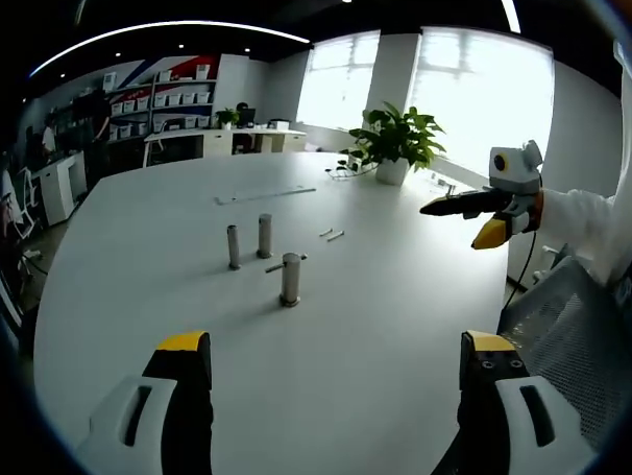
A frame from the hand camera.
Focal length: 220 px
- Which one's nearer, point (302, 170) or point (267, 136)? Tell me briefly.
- Out of point (302, 170) and point (267, 136), closest to the camera is point (302, 170).
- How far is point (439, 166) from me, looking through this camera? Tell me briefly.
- From the viewpoint of this photo, point (439, 166) is 2.15 m away.
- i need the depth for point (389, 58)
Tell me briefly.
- Relative to the camera, point (389, 58) sits at a depth of 2.16 m.
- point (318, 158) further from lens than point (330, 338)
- Yes.
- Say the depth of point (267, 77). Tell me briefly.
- In camera coordinates, point (267, 77) has a depth of 4.62 m.
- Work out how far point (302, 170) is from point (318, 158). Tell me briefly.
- From point (302, 170) to point (318, 158) it is 0.38 m.
